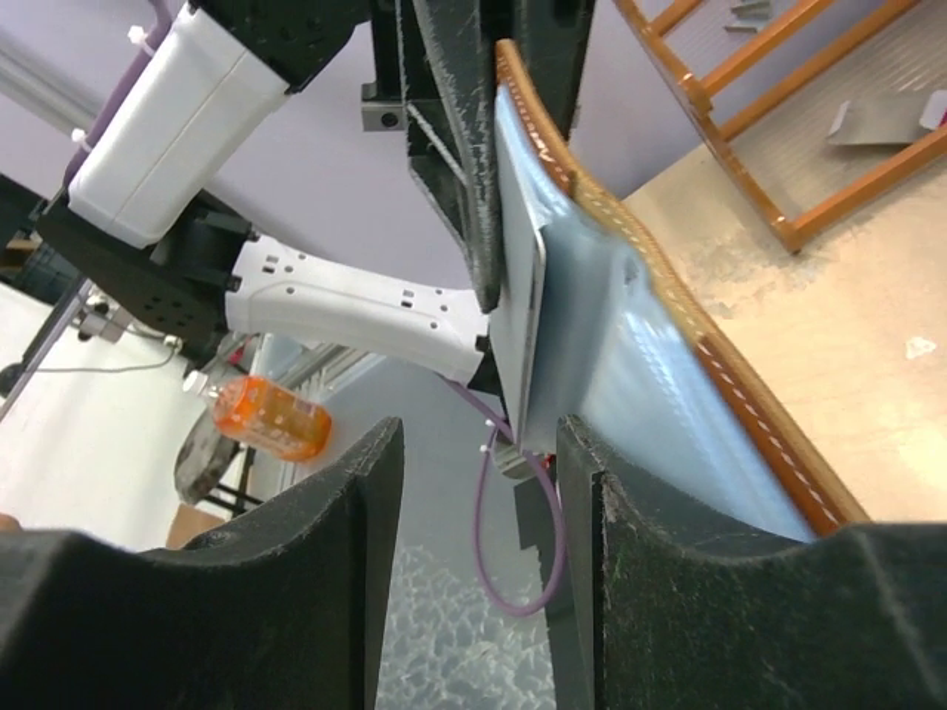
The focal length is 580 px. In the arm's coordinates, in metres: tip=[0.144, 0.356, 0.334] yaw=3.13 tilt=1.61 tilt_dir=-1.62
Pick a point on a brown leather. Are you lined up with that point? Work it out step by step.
Brown leather: pixel (814, 487)
Spot straight below the gripper: (856, 666)
Gap right in the image ≈ 0.069 m, ignoring height (the point only appears left of the landing spot because of the viewpoint)
Gap up in the image ≈ -0.046 m, ignoring height (the point only appears above the landing spot because of the viewpoint)
Image right, in the arm's axes = (cos(yaw), sin(yaw)) = (cos(3.13), sin(3.13)) = (-1.000, 0.012)
Image up, in the arm's axes = (-sin(yaw), cos(yaw)) = (-0.012, -1.000)
Move = gap right × image right + gap up × image up = 0.069 × (-1.000, 0.012) + (-0.046) × (-0.012, -1.000) = (-0.068, 0.047) m
New position = tip + move = (0.144, 0.356) + (-0.068, 0.047) = (0.076, 0.403) m
Length of the move = √((-0.068)² + 0.047²) = 0.083 m
Lined up (within 0.02 m)? 0.083 ≥ 0.02, so no
